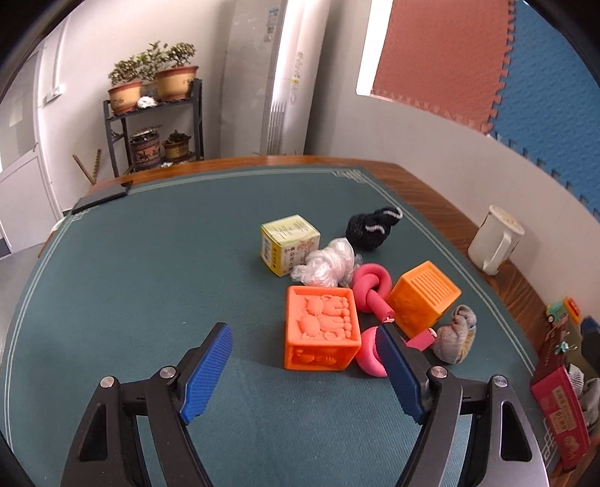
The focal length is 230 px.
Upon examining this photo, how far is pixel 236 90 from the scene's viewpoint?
3.159 ft

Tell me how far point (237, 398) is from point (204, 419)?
1.29 inches

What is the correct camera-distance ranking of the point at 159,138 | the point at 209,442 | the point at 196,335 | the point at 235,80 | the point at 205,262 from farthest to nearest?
the point at 159,138 > the point at 235,80 > the point at 205,262 > the point at 196,335 > the point at 209,442

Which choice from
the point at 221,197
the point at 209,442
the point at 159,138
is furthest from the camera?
the point at 159,138

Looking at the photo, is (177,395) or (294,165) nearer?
(177,395)

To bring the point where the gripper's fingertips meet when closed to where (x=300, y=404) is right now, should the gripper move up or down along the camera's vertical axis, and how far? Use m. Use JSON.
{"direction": "down", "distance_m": 0.076}

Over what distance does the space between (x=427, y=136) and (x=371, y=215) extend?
0.506 metres

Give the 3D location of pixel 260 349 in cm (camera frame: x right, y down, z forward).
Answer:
(-3.7, 7.6, 19.1)

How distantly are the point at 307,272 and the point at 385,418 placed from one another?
15.0 cm

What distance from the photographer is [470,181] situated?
1.484 ft

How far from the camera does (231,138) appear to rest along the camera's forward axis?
116.3 centimetres

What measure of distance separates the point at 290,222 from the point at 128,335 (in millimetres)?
216

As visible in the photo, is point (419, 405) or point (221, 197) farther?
point (221, 197)

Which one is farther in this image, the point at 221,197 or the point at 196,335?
the point at 221,197

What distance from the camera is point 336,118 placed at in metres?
1.025

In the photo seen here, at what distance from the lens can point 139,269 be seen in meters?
0.236

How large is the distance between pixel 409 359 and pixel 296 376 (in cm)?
12.1

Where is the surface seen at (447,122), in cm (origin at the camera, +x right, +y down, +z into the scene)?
(40.9, -39.9, 46.9)

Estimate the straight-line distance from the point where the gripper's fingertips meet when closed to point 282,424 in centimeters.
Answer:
8.9

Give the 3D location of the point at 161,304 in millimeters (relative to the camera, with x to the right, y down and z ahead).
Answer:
(-149, 43, 208)

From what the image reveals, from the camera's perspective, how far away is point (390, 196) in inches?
18.26

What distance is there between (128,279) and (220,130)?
1315mm

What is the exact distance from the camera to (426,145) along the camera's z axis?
56.5 cm

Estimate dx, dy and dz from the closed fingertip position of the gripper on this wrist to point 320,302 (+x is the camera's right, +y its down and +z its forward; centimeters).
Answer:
(1.3, -0.5, 4.3)

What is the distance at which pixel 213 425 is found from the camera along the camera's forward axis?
133 mm

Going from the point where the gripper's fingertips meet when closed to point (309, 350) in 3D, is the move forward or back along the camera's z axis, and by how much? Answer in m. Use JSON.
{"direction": "forward", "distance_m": 0.025}

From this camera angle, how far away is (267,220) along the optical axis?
0.338 metres
